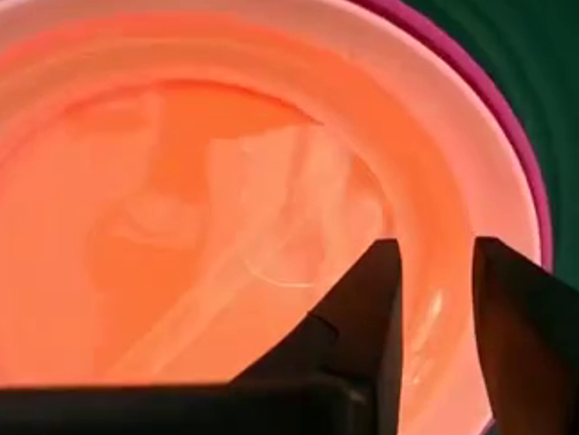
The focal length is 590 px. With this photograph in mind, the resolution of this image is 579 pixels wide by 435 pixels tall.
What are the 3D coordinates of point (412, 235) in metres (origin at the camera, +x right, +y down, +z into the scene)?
(0.036, 0.005, 0.168)

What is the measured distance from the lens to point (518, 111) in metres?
0.159

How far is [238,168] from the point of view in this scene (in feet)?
0.517

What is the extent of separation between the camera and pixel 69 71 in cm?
14.0

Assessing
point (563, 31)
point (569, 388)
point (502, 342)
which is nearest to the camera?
point (569, 388)

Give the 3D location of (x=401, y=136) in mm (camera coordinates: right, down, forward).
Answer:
(30, -22, 154)

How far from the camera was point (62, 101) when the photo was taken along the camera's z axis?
0.475 feet

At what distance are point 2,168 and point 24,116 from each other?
0.050 feet

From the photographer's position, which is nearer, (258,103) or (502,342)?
(502,342)

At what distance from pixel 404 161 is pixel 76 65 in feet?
0.276

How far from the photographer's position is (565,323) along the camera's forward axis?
69mm

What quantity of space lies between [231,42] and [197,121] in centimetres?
2.3

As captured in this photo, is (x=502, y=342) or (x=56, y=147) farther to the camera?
(x=56, y=147)

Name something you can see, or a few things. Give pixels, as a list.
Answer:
- glossy translucent orange plate (150, 242)

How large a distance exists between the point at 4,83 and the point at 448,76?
10.2 centimetres

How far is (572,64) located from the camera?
5.94 inches

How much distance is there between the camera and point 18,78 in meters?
0.138

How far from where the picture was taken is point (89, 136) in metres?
0.151
